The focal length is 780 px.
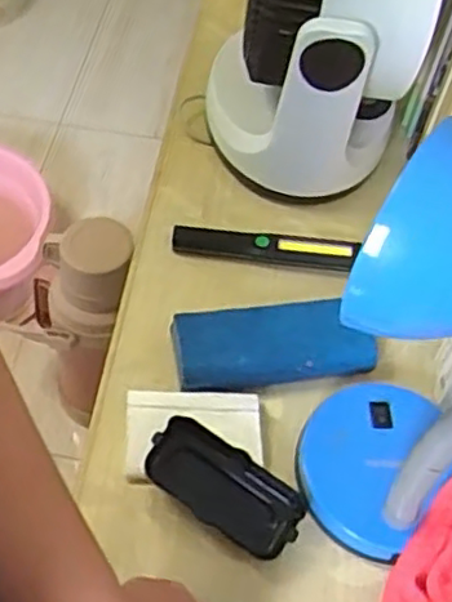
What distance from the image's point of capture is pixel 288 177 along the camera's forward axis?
0.716 meters

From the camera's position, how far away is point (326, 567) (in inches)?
21.65

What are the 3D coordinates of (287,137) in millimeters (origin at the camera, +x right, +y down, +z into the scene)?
(54, -146, 686)

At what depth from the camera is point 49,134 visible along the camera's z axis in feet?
6.136

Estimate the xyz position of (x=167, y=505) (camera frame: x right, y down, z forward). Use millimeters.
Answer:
(-42, 142, 558)

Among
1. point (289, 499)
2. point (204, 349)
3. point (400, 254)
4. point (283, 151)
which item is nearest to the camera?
point (400, 254)

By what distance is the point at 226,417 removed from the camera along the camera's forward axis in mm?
591

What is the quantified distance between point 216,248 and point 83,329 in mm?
477

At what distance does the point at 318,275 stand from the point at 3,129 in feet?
4.857

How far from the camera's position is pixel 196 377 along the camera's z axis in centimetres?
59.8

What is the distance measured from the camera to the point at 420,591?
0.529 m

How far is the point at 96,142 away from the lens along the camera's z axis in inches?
71.02

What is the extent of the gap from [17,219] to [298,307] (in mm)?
936

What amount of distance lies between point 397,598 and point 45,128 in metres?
1.575

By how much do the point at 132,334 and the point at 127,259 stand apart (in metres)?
0.423

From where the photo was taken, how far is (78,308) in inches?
43.89

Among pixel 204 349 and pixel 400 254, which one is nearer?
pixel 400 254

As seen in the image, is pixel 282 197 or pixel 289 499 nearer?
pixel 289 499

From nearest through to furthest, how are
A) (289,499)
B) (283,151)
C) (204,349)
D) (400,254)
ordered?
(400,254) → (289,499) → (204,349) → (283,151)

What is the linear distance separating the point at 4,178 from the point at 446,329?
136.2 centimetres

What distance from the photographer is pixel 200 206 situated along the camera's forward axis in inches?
28.92

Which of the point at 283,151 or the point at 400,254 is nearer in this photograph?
the point at 400,254

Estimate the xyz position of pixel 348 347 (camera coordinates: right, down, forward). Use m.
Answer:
(0.096, 0.035, 0.627)
